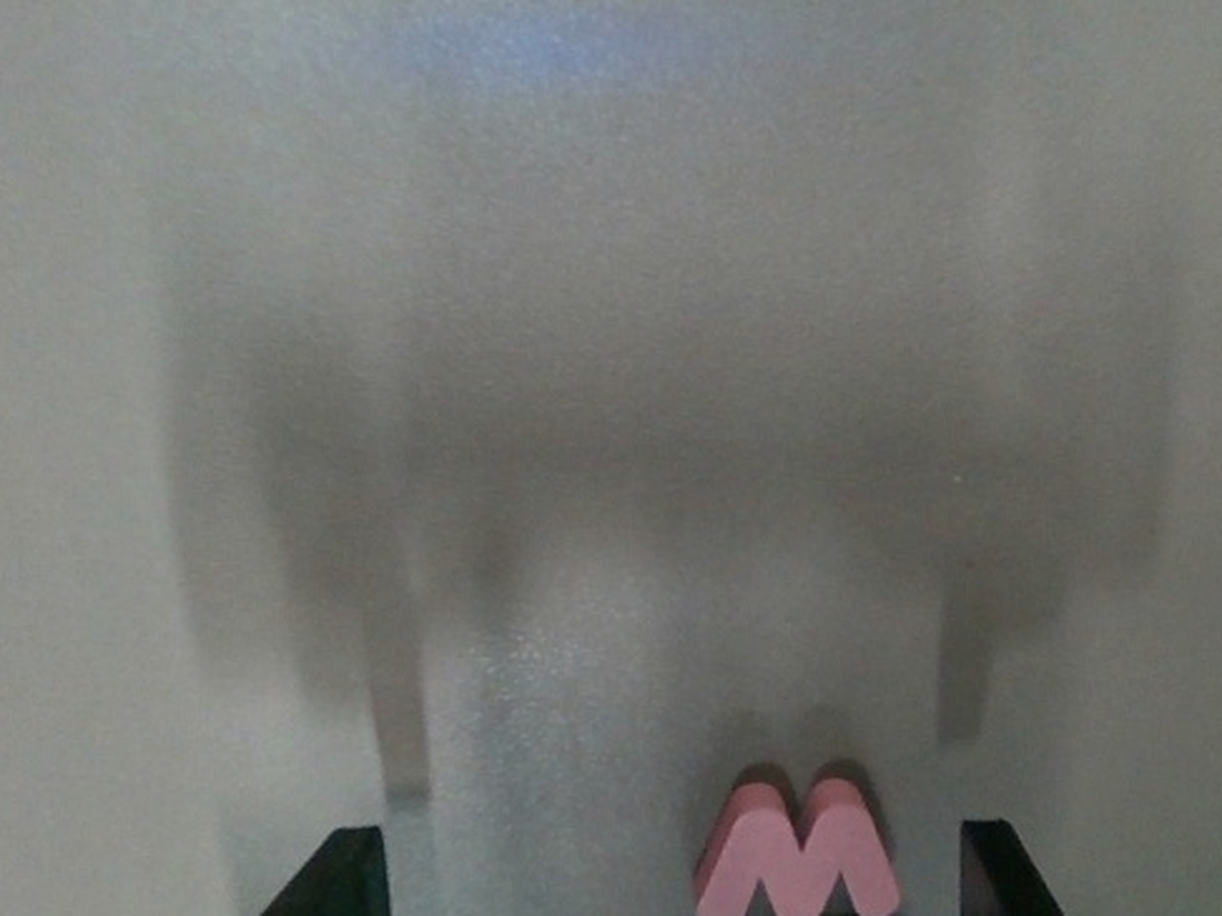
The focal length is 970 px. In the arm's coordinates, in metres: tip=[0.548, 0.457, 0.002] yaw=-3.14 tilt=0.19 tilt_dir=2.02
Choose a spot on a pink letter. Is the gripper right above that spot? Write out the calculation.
Pink letter: pixel (754, 844)
Where the gripper would land: (676, 813)
Gap right in the image ~ 0.012 m
Gap up in the image ~ -0.002 m
Image right, in the arm's axes = (cos(yaw), sin(yaw)) = (cos(-3.14), sin(-3.14)) = (-1.000, -0.002)
Image up, in the arm's axes = (-sin(yaw), cos(yaw)) = (0.002, -1.000)
Move = gap right * image right + gap up * image up = 0.012 * (-1.000, -0.002) + (-0.002) * (0.002, -1.000) = (-0.012, 0.002) m
New position = tip + move = (0.548, 0.457) + (-0.012, 0.002) = (0.536, 0.459) m
Length of the move = sqrt((-0.012)**2 + 0.002**2) = 0.012 m
Lined up (within 0.02 m)? 0.012 < 0.02, so yes
